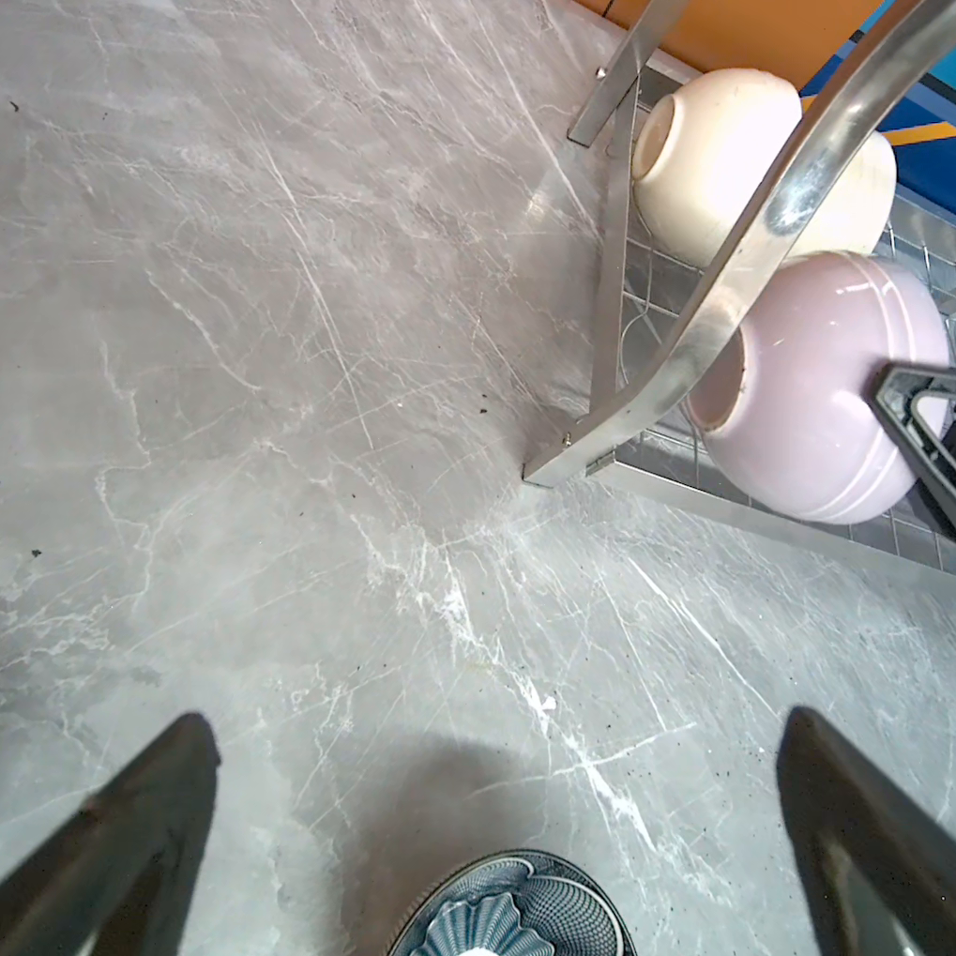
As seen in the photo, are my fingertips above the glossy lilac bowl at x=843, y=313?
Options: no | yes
no
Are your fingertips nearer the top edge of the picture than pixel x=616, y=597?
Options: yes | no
no
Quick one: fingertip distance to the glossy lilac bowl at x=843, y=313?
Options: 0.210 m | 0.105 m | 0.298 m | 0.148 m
0.210 m
